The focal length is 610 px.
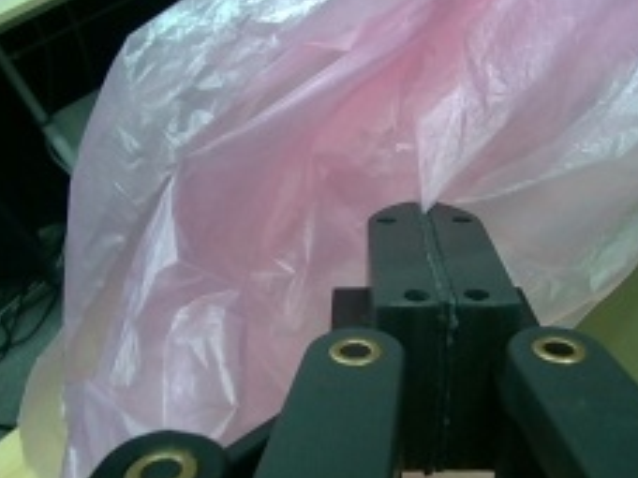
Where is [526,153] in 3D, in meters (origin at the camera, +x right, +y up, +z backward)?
(0.049, 0.020, -0.139)

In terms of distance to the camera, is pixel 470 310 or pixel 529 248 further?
pixel 529 248

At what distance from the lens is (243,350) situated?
0.158m

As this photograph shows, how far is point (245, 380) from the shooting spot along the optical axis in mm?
155

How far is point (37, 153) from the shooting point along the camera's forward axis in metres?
1.866

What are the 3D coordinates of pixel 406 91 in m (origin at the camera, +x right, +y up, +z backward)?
(0.022, 0.036, -0.150)

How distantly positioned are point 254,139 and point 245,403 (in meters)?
0.066

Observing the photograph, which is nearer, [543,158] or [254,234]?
[543,158]

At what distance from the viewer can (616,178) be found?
13.7 cm

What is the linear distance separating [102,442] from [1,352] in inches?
67.60

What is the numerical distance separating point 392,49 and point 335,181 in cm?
3.6

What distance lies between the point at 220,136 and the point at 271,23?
0.112 feet

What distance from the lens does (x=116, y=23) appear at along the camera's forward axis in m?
1.880

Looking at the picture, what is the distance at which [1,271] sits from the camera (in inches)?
66.04

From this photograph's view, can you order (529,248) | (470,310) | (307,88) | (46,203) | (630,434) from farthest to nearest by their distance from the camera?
(46,203), (307,88), (529,248), (470,310), (630,434)

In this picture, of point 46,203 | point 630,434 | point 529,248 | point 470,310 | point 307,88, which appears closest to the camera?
point 630,434

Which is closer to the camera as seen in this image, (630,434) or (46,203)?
(630,434)

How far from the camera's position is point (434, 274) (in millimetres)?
91

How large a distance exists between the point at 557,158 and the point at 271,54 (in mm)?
78

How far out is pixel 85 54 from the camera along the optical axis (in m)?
1.894

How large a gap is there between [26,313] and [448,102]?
185.6 cm

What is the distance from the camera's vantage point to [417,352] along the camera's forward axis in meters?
0.084

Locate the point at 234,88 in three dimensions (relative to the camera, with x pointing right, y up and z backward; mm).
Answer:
(-22, 40, -164)
